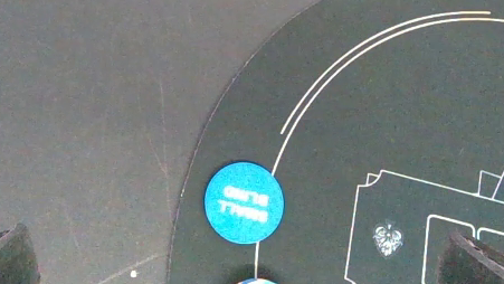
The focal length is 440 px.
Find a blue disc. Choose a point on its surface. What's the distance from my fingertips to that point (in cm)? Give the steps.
Where the fingertips would meet: pixel (238, 257), depth ~ 9.6 cm
Blue disc: pixel (245, 195), depth ~ 26.7 cm
Ahead = object depth - fingertip depth = 26.7 - 9.6 = 17.1 cm
Right of the fingertips ~ 0.5 cm
Down from the fingertips ~ 2.1 cm
Distance = sqrt(ahead**2 + right**2 + down**2) = sqrt(17.1**2 + 0.5**2 + 2.1**2) = 17.2 cm
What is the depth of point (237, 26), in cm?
31.0
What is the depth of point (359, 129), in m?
0.30
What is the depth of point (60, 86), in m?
0.28
